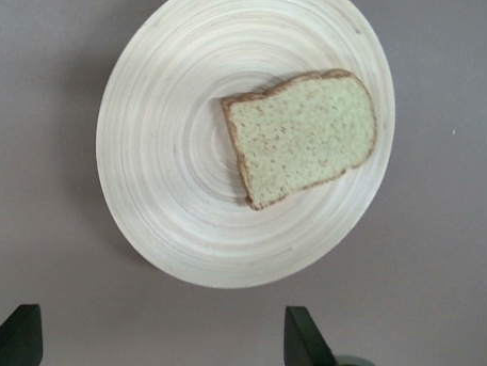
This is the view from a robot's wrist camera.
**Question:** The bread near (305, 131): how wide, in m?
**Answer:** 0.143 m

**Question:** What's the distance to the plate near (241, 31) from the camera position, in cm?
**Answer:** 37.3 cm

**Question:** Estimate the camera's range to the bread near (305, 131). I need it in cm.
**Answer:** 40.6 cm

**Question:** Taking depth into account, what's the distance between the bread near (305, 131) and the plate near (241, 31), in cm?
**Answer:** 11.5 cm

